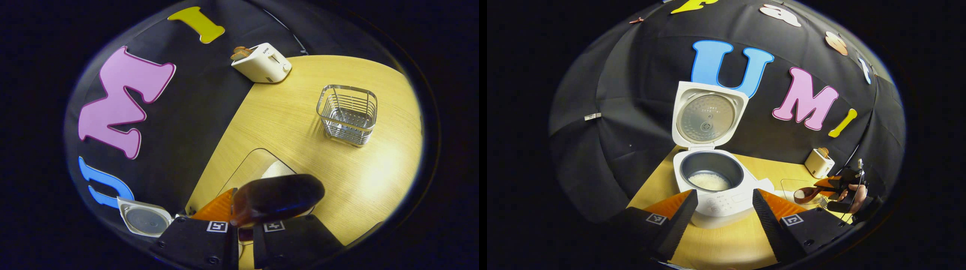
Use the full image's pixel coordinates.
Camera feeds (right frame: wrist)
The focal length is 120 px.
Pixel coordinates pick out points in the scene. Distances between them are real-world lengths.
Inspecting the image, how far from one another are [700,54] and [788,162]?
91.3 cm

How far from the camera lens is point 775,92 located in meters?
0.462

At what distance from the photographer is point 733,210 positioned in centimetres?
19.2

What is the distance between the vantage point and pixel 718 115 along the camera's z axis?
0.397 m

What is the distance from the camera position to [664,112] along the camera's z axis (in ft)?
1.759

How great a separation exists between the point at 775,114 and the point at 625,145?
0.831 m

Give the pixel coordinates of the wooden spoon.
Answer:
[805, 194]

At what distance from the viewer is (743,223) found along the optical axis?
31.0cm

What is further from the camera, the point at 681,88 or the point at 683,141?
the point at 683,141

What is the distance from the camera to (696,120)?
37.2 cm

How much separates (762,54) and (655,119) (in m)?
0.625

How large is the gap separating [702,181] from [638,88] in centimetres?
58.6

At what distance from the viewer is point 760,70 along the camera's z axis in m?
0.402

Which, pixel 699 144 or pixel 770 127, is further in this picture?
pixel 770 127

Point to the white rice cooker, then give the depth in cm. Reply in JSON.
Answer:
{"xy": [721, 201], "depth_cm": 20.7}

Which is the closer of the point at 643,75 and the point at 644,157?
the point at 643,75

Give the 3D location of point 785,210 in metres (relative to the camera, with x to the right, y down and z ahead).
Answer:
(0.055, 0.075, 0.081)

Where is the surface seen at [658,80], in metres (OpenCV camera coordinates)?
(-0.310, -0.295, 0.427)

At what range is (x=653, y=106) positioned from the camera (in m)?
0.509
